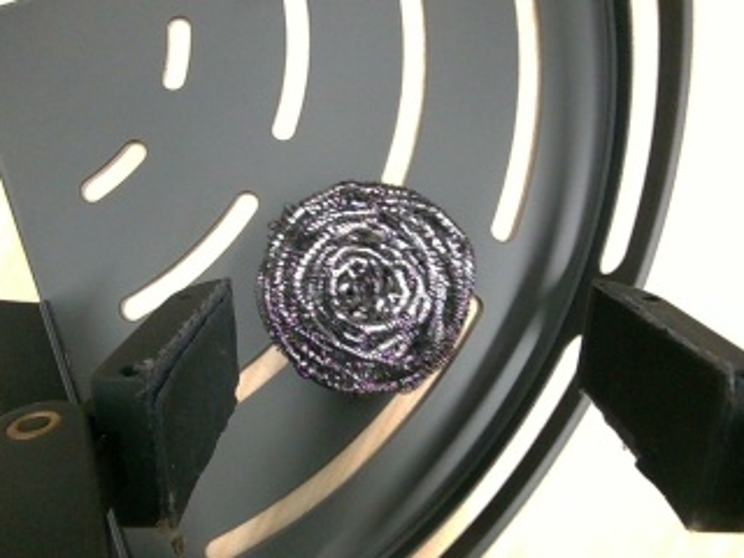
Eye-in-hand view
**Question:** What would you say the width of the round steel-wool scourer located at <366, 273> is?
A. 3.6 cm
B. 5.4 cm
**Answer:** B

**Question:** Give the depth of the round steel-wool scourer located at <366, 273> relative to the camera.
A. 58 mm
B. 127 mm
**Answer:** B

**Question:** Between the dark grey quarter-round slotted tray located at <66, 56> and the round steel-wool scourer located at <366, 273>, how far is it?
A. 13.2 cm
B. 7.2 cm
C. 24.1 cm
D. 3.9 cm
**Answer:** A

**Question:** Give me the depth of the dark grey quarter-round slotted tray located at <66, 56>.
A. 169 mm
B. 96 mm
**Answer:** A

